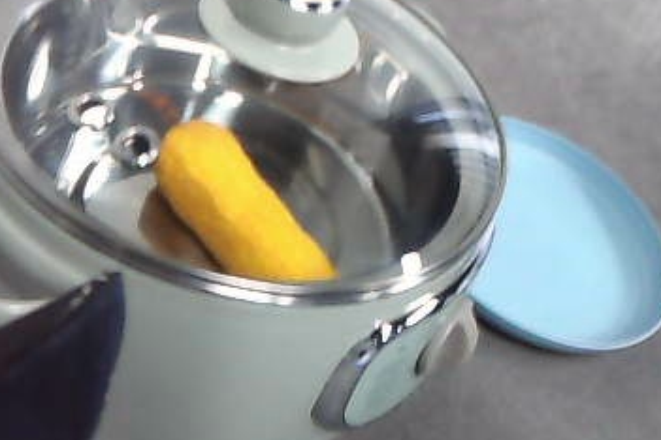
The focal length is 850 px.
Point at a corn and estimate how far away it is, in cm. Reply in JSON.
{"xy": [209, 183], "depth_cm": 40.1}
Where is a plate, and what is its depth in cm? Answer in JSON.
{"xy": [575, 277], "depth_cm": 56.8}
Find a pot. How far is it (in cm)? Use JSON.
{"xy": [127, 27], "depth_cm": 41.4}
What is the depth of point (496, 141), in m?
0.42
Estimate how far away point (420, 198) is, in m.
0.45
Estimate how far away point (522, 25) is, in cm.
81.1
